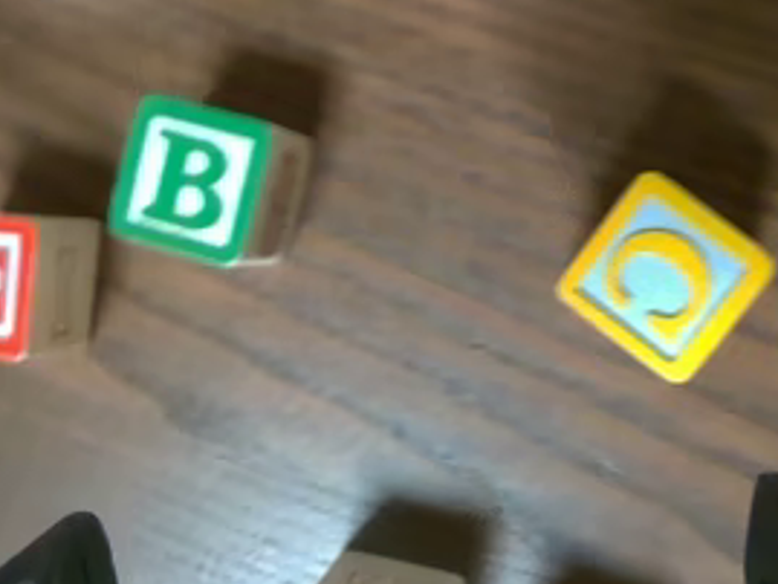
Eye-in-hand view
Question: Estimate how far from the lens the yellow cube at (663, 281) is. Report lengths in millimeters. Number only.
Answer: 174

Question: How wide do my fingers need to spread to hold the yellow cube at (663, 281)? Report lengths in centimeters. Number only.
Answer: 3.0

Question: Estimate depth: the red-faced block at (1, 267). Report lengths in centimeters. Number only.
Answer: 19.9

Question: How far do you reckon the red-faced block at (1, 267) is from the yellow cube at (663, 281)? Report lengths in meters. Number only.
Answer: 0.136

